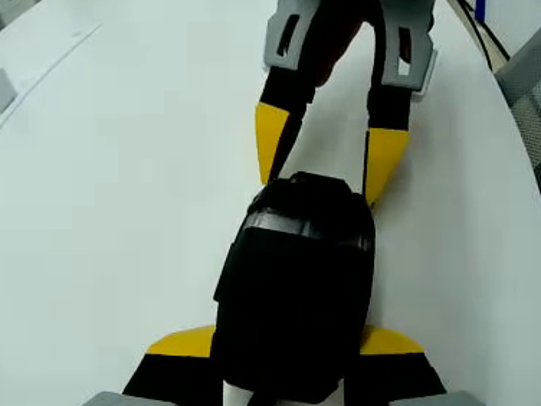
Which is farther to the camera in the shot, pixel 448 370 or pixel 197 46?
pixel 197 46

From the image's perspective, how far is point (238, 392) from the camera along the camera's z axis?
13.0 cm

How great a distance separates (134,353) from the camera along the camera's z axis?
142 millimetres

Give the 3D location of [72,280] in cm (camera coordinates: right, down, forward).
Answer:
(-13.0, 5.1, 16.4)

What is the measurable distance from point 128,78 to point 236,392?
0.296 meters

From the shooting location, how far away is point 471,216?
0.178 m

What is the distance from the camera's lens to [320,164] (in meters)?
0.205

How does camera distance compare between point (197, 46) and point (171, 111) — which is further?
point (197, 46)

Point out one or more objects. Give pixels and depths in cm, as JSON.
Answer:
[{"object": "tape measure", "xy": [295, 282], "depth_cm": 7.9}]

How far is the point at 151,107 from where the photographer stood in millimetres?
246

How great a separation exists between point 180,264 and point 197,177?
0.202 ft

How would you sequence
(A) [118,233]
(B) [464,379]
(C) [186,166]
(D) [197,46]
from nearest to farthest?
(B) [464,379], (A) [118,233], (C) [186,166], (D) [197,46]

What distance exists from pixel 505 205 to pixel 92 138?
342 millimetres

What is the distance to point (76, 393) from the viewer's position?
12.6cm

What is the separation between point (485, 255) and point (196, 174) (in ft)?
0.667

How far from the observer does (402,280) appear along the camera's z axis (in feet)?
0.524

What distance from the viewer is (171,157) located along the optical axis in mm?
213

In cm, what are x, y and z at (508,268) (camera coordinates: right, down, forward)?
(15.8, 4.7, 15.5)
